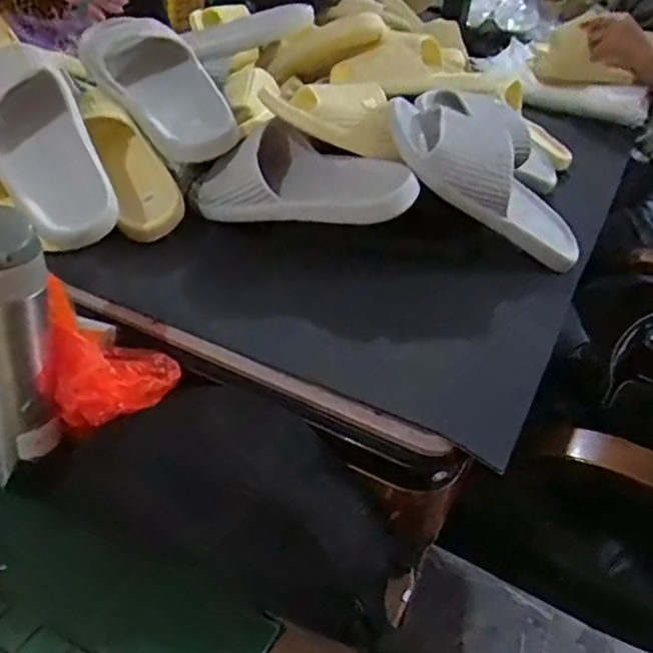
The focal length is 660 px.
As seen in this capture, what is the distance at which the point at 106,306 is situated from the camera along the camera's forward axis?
62.2cm

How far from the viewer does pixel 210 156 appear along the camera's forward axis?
74.1 cm

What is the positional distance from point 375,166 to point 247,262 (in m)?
0.166

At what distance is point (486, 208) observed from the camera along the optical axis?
70.1 centimetres

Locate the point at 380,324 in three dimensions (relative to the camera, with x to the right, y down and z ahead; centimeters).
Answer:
(5.6, -0.2, 69.4)

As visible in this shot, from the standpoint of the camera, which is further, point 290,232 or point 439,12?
point 439,12

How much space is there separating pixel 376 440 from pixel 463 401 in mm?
122

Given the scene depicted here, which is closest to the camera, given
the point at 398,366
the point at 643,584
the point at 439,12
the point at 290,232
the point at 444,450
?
the point at 444,450

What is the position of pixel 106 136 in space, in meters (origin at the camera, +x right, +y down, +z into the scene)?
(-0.245, -0.212, 0.737)

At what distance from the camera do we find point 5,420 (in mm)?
516

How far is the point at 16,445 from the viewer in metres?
0.528

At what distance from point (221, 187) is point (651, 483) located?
1.865 feet

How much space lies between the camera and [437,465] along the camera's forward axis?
517 mm

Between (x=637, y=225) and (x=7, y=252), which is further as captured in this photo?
(x=637, y=225)

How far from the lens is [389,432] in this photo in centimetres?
52.4

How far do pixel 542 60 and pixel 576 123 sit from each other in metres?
0.314

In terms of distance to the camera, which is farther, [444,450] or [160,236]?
[160,236]

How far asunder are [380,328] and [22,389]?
34.7cm

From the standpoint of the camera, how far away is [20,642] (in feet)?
1.479

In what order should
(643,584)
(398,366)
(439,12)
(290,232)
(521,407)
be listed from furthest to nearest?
(439,12)
(643,584)
(290,232)
(398,366)
(521,407)

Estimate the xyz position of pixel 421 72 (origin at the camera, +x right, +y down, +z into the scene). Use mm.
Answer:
(121, -325, 846)

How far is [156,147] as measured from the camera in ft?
2.483

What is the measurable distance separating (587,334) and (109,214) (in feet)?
3.372
